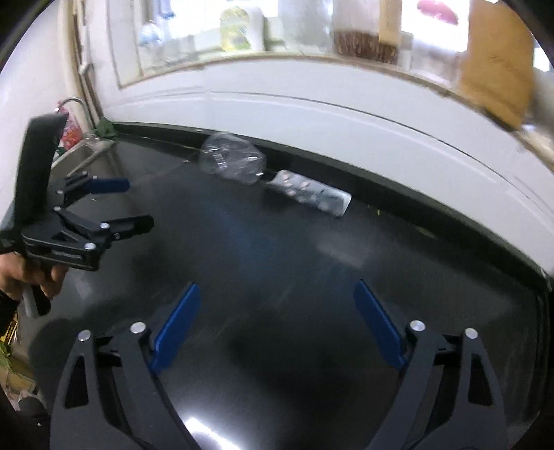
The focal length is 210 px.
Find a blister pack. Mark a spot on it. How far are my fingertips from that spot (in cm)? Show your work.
Where the fingertips would meet: at (280, 286), depth ≈ 12.9 cm
Blister pack: at (312, 196), depth ≈ 24.2 cm
Forward = object depth - fingertip depth = 24.2 - 12.9 = 11.3 cm
Right of the fingertips ≈ 3.7 cm
Down from the fingertips ≈ -7.3 cm
Straight-line distance = √(forward² + right² + down²) = √(11.3² + 3.7² + (-7.3)²) = 14.0 cm
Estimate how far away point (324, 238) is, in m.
0.228
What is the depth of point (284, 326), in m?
0.167
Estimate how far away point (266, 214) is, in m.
0.254
